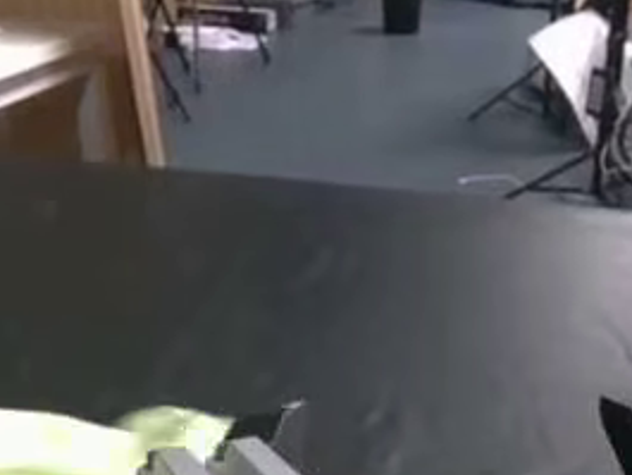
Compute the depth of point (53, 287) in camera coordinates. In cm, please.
49.5
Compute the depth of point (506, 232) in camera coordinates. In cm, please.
53.1
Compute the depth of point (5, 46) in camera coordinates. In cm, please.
113.6
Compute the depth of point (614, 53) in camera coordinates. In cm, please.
213.0
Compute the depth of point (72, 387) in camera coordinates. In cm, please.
40.4
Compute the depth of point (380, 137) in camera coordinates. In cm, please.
322.6
